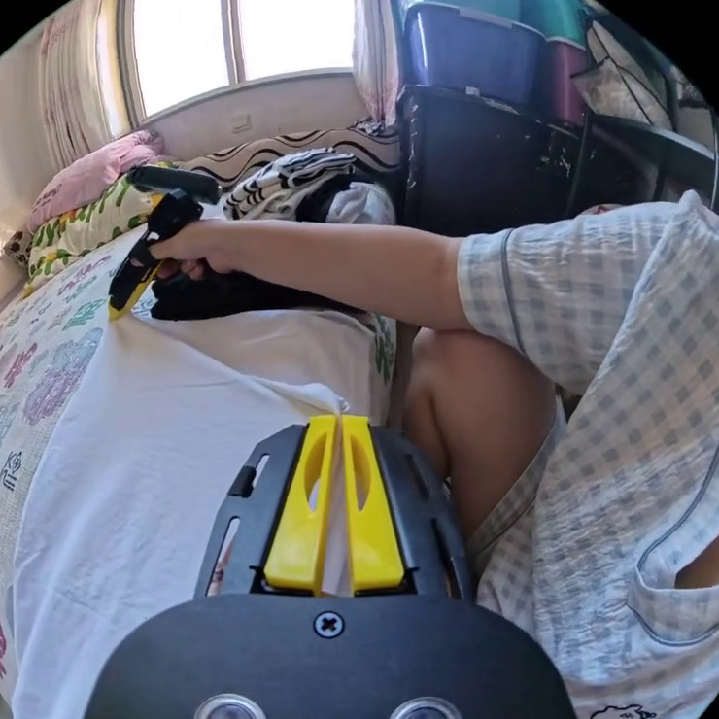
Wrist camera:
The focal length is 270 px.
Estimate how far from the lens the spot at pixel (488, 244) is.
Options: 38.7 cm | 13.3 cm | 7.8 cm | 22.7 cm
22.7 cm
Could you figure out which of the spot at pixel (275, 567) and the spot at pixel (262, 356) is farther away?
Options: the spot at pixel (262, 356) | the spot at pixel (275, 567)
the spot at pixel (262, 356)
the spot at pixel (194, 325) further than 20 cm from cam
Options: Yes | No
Yes
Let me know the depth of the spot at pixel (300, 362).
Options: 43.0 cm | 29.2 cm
29.2 cm
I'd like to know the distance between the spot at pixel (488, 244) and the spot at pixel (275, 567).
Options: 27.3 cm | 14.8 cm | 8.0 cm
27.3 cm
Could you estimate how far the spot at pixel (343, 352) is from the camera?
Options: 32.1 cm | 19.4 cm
32.1 cm
